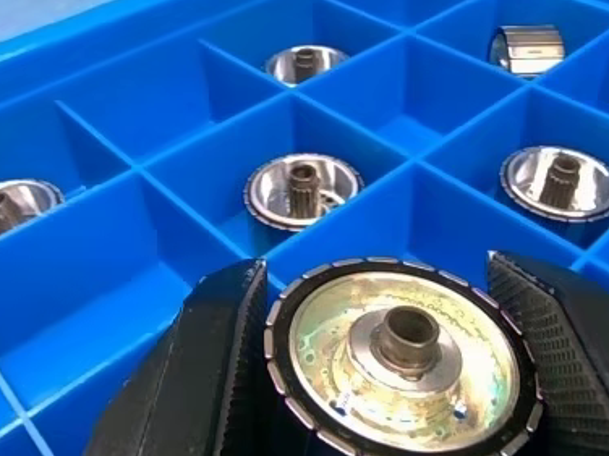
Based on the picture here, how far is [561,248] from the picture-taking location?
14.9 centimetres

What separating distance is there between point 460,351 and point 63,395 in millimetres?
86

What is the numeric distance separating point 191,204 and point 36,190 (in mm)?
47

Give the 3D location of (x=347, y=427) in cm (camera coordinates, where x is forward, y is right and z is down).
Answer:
(7.2, 0.5, 2.2)

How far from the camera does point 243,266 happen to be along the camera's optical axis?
0.092 meters

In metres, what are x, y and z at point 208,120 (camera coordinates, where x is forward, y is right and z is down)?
(0.248, -0.037, -0.042)

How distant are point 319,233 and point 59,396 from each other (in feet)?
0.232

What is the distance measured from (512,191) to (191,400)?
0.146m

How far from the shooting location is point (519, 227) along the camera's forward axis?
0.531 ft

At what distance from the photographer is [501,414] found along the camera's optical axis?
7.5cm

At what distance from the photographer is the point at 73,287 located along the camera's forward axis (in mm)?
185

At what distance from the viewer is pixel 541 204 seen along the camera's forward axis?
186 millimetres

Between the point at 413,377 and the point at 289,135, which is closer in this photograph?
the point at 413,377

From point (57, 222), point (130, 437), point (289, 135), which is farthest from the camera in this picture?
point (289, 135)

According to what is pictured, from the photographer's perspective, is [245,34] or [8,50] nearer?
[8,50]

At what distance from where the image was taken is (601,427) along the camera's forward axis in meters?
0.064

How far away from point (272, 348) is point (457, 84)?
0.168 metres

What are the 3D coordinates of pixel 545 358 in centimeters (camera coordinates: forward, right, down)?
(7.8, 2.9, 1.6)

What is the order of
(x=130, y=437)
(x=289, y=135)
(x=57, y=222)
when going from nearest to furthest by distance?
(x=130, y=437)
(x=57, y=222)
(x=289, y=135)

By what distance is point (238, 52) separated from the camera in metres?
0.242

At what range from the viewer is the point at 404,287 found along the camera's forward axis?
0.090 meters

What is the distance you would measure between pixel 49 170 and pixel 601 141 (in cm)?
17.6

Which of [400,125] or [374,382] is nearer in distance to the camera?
[374,382]
